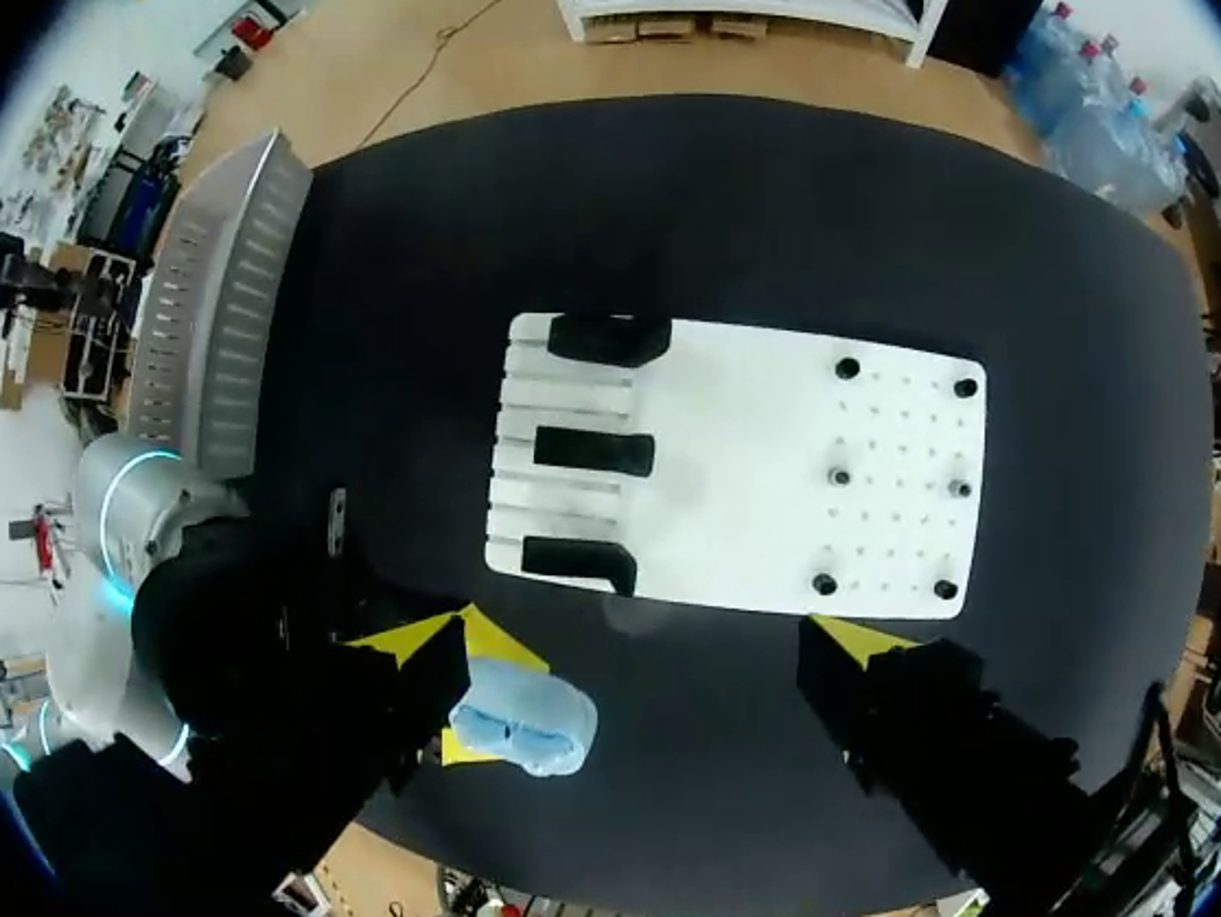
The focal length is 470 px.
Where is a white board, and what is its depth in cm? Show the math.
Pixel: (738, 517)
Edge pixels: (723, 605), (752, 328)
Apparent size = sqrt((752 - 723)**2 + (605 - 328)**2) = 279 px
Real size ~ 15.5 cm
Depth = focal length * real size / apparent size = 470 * 15.5 / 279 = 26.1 cm
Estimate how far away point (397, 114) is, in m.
1.149
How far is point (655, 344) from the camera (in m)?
0.220
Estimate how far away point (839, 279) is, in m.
0.245
